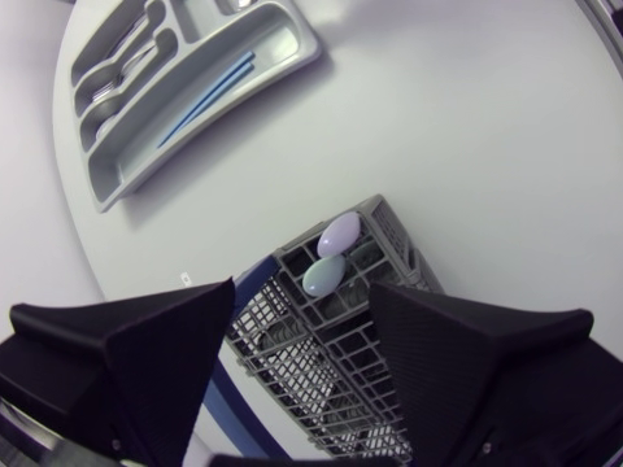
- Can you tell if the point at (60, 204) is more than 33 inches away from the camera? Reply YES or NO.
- NO
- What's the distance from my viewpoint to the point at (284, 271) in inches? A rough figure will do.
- 7 inches
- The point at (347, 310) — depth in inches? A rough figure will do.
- 7 inches
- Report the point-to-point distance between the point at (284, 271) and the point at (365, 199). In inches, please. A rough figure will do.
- 5 inches
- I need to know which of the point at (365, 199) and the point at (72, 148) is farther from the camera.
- the point at (72, 148)
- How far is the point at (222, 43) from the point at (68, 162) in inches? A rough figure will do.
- 17 inches
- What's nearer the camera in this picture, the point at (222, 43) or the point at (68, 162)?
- the point at (222, 43)
